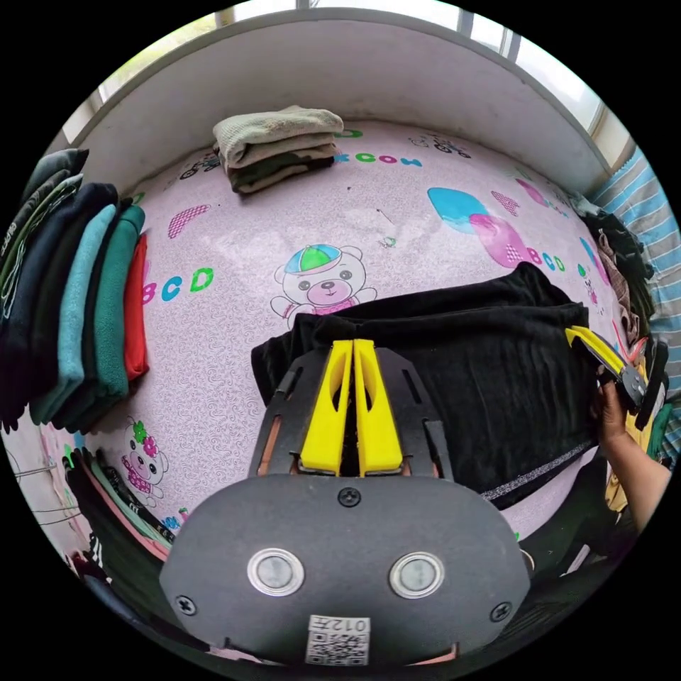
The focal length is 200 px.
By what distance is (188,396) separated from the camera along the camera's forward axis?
0.222m

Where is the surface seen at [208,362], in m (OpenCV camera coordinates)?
(-0.183, 0.023, 0.235)

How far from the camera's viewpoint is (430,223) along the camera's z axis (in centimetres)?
29.7

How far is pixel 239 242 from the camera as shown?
0.284m

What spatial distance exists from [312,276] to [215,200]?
33.6 centimetres

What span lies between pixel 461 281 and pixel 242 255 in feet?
1.133

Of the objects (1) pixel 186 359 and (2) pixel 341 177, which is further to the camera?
(2) pixel 341 177

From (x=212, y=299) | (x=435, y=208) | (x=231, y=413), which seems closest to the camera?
(x=231, y=413)

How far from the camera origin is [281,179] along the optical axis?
32.7 cm

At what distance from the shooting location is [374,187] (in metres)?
0.319

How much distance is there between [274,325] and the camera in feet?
0.814

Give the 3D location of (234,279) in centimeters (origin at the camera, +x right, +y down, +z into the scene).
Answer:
(-16.3, -9.9, 26.6)

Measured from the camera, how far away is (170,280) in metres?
0.269

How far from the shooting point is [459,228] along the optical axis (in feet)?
0.979

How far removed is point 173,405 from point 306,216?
0.363m

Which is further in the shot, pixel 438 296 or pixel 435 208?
pixel 435 208

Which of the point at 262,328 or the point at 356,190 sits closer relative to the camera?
the point at 262,328

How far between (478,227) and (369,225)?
23.3 centimetres

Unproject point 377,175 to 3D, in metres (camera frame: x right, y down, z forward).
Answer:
(0.075, -0.364, 0.332)

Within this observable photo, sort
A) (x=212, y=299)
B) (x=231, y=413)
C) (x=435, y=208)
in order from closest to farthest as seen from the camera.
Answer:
(x=231, y=413) < (x=212, y=299) < (x=435, y=208)

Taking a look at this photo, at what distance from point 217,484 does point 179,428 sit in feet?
0.311

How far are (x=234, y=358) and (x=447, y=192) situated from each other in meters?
0.521

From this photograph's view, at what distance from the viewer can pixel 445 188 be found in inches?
13.07
